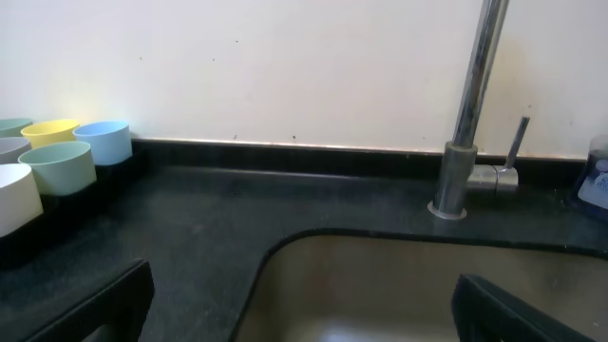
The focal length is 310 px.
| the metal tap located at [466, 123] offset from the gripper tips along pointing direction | 27.9 cm |
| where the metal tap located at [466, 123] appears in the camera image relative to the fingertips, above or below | above |
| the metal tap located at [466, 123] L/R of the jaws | right |
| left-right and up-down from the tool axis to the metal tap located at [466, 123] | 18.6 cm to the right, 4.3 cm down |
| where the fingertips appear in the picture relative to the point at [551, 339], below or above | above |
